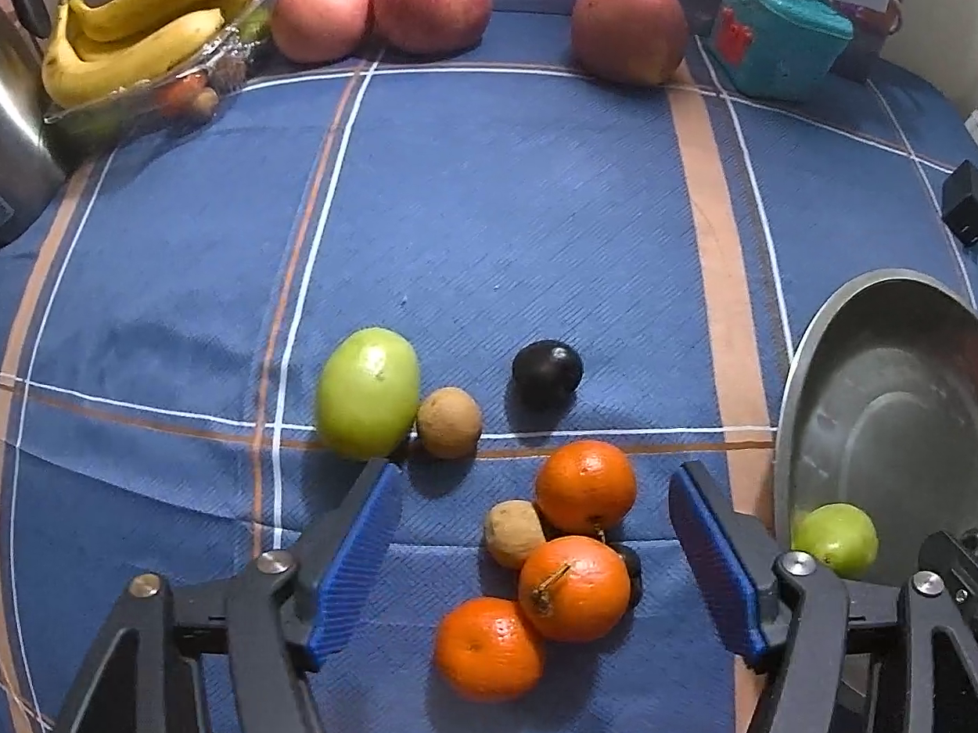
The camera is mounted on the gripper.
> If x were measured leftward from the right edge, which of the teal box near 782,38 and the image centre would have the higher x, the centre or the object?
the centre
> Sliding the green fruit near 367,390 straight sideways in the image until it meets the dark plum, which direction would it travel: left or right?
right
